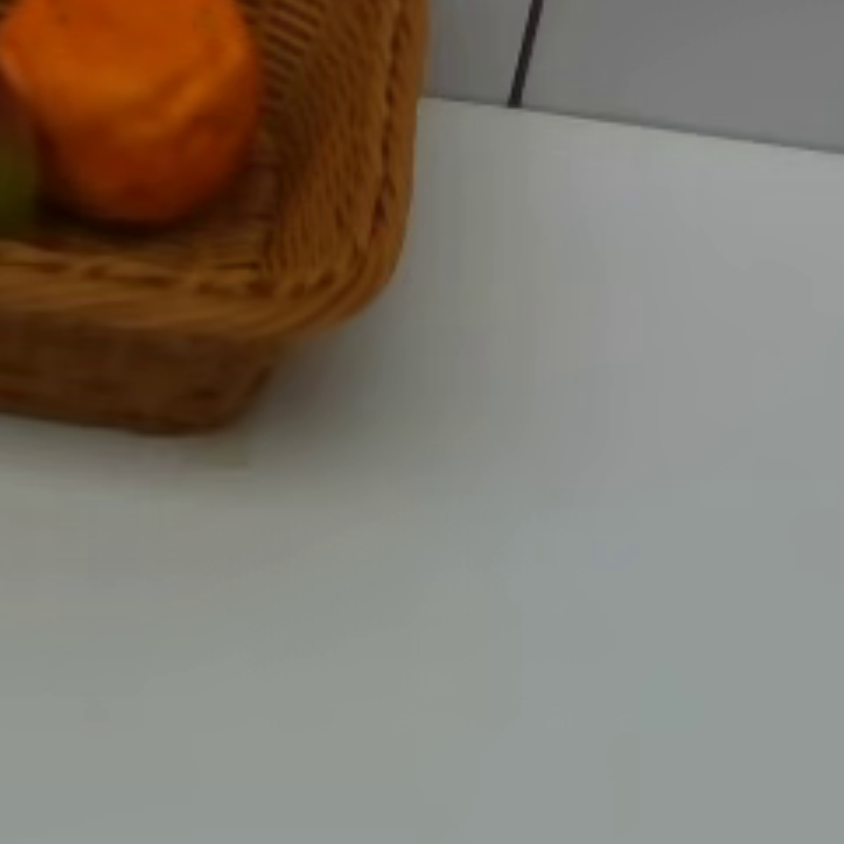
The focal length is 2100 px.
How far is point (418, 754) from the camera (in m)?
0.49
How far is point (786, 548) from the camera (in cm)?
54.6
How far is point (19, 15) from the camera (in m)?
0.56
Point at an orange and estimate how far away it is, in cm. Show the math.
Position in the image: (134, 64)
Opposite edges: (38, 125), (251, 36)
Span in the image = √((251 - 38)² + (125 - 36)²) = 231 px
Real span ≈ 6.2 cm
Depth = focal length · real span / span in the image = 2100 · 6.2 / 231 = 56.4 cm
